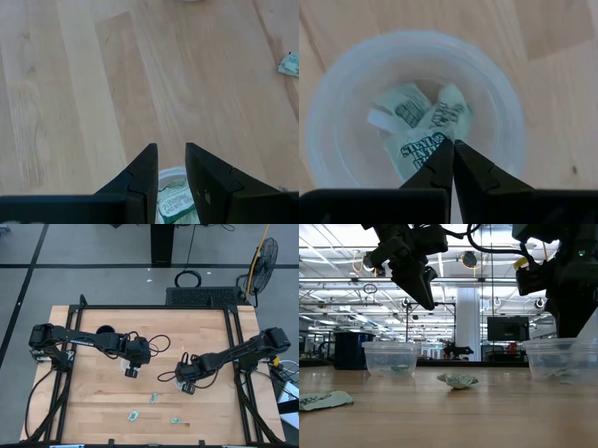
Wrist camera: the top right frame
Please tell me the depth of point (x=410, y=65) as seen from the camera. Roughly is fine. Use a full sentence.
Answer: The depth of point (x=410, y=65) is 14 cm.
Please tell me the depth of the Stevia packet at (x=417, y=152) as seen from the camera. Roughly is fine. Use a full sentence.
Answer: The depth of the Stevia packet at (x=417, y=152) is 13 cm.
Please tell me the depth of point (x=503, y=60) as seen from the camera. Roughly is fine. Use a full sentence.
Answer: The depth of point (x=503, y=60) is 15 cm.
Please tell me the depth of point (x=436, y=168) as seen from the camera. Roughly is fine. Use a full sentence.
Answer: The depth of point (x=436, y=168) is 7 cm.
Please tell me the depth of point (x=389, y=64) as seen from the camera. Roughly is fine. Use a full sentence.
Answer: The depth of point (x=389, y=64) is 14 cm.
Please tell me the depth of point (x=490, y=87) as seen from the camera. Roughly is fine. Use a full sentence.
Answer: The depth of point (x=490, y=87) is 15 cm.
